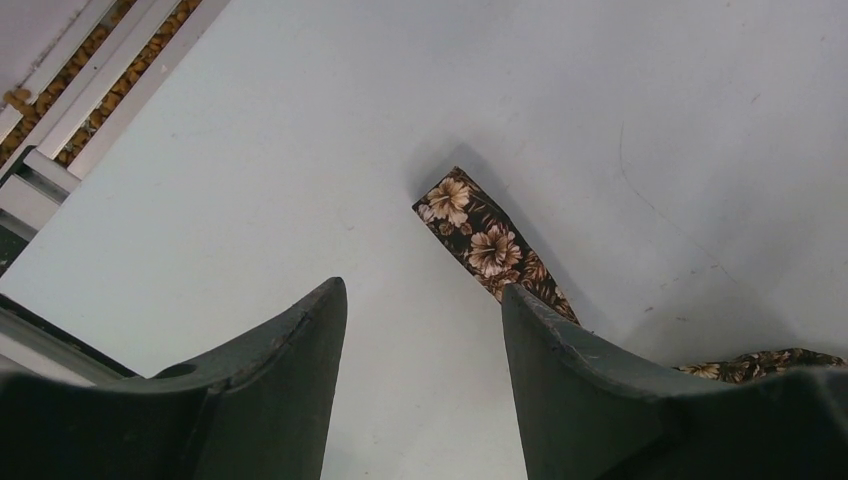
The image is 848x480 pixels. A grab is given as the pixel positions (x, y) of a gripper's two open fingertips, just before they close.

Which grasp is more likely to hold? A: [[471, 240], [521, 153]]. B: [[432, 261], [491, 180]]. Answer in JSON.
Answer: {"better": "B", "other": "finger_hits_object"}

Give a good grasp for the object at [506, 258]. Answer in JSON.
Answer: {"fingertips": [[451, 280], [521, 216]]}

